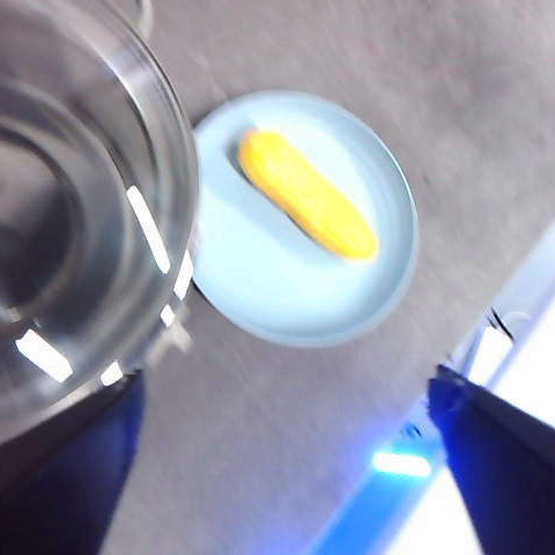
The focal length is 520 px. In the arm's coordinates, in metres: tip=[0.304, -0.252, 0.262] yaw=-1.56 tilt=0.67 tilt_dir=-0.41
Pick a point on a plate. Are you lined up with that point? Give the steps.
Plate: pixel (296, 295)
Spot straight below the gripper: (178, 400)
Offset right in the picture ≈ 0.085 m
Offset up in the picture ≈ 0.079 m
Picture right, in the arm's axes = (cos(yaw), sin(yaw)) = (cos(-1.56), sin(-1.56)) = (0.011, -1.000)
Picture up, in the arm's axes = (-sin(yaw), cos(yaw)) = (1.000, 0.011)
Move = offset right · picture right + offset up · picture up = 0.085 · (0.011, -1.000) + 0.079 · (1.000, 0.011) = (0.080, -0.084) m
Goal = tip + move = (0.304, -0.252) + (0.080, -0.084) = (0.384, -0.336) m
Length of the move = √(0.080² + (-0.084)²) = 0.116 m
Lined up (within 0.02 m)? 0.116 ≥ 0.02, so no
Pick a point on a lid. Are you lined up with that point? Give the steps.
Lid: pixel (54, 184)
Spot straight below the gripper: (178, 400)
Offset right in the picture ≈ -0.089 m
Offset up in the picture ≈ 0.136 m
Picture right, in the arm's axes = (cos(yaw), sin(yaw)) = (cos(-1.56), sin(-1.56)) = (0.011, -1.000)
Picture up, in the arm's axes = (-sin(yaw), cos(yaw)) = (1.000, 0.011)
Move = offset right · picture right + offset up · picture up = -0.089 · (0.011, -1.000) + 0.136 · (1.000, 0.011) = (0.135, 0.090) m
Goal = tip + move = (0.304, -0.252) + (0.135, 0.090) = (0.439, -0.162) m
Length of the move = √(0.135² + 0.090²) = 0.162 m
Lined up (within 0.02 m)? 0.162 ≥ 0.02, so no
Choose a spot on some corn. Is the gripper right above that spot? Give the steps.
Corn: pixel (273, 164)
Spot straight below the gripper: (178, 400)
Offset right in the picture ≈ 0.057 m
Offset up in the picture ≈ 0.170 m
Picture right, in the arm's axes = (cos(yaw), sin(yaw)) = (cos(-1.56), sin(-1.56)) = (0.011, -1.000)
Picture up, in the arm's axes = (-sin(yaw), cos(yaw)) = (1.000, 0.011)
Move = offset right · picture right + offset up · picture up = 0.057 · (0.011, -1.000) + 0.170 · (1.000, 0.011) = (0.171, -0.055) m
Goal = tip + move = (0.304, -0.252) + (0.171, -0.055) = (0.475, -0.307) m
Length of the move = √(0.171² + (-0.055)²) = 0.180 m
Lined up (within 0.02 m)? 0.180 ≥ 0.02, so no
